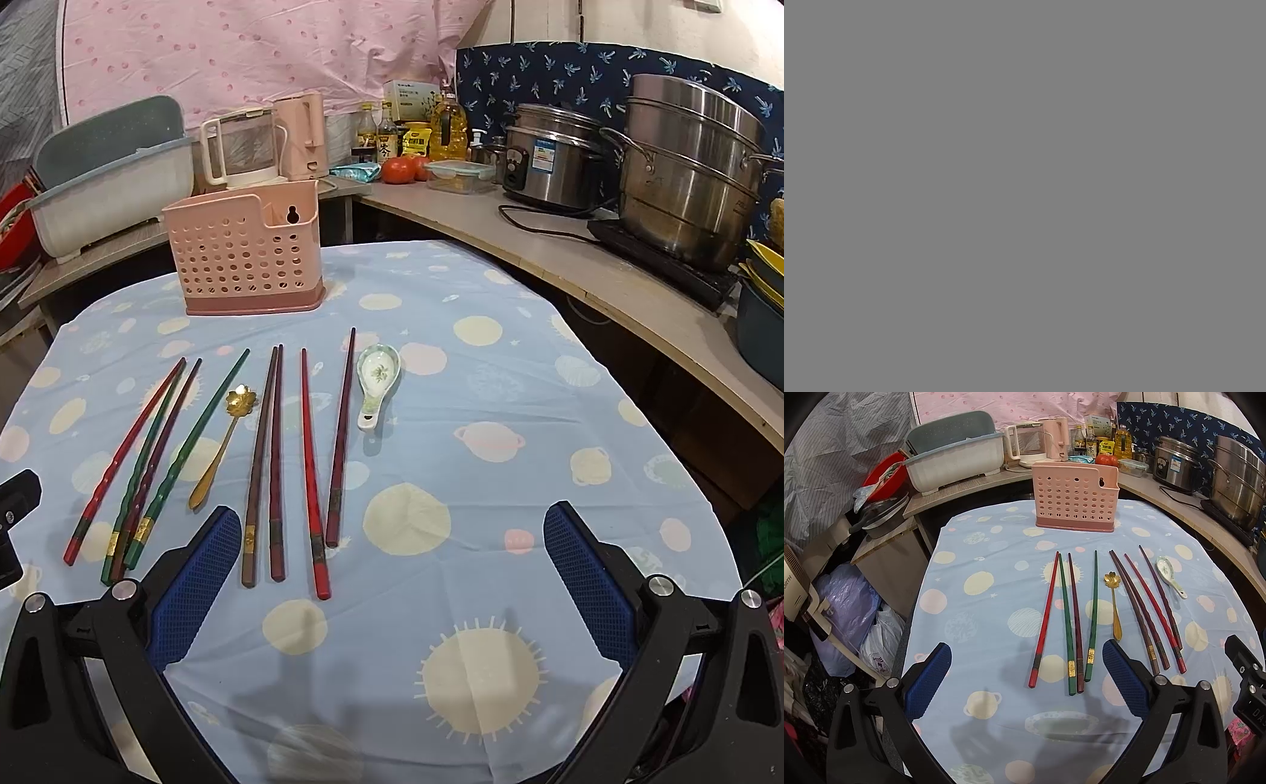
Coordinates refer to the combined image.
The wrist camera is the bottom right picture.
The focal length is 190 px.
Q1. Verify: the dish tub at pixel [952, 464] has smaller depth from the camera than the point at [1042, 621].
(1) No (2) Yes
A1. 1

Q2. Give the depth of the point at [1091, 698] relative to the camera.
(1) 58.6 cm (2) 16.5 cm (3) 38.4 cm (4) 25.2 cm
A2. 2

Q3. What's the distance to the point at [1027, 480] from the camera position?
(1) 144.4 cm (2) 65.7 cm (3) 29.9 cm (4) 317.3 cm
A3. 2

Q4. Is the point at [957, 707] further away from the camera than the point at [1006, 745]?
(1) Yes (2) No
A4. 1

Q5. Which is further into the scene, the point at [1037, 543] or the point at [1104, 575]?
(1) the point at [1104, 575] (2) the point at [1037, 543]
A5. 2

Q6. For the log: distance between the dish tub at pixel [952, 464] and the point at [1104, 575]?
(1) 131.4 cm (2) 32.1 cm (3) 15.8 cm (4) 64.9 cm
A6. 4

